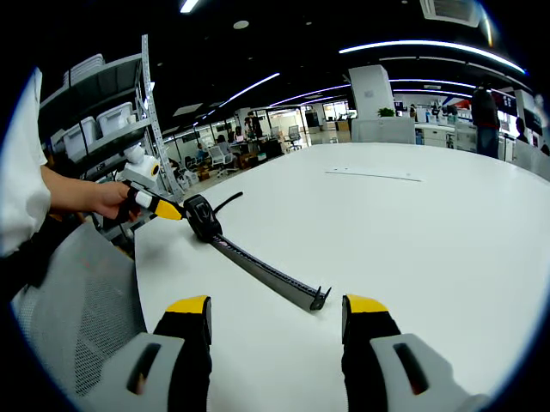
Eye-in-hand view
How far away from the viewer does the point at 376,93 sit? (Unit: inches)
Maybe 136.6 in.
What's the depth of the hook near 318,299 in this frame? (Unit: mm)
It's roughly 156 mm from the lens.
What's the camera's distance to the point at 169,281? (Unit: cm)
Somewhere near 24.3 cm.
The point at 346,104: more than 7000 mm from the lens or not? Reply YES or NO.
NO
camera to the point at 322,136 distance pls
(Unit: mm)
It's roughly 5057 mm from the lens.
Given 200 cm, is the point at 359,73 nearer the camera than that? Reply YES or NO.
NO
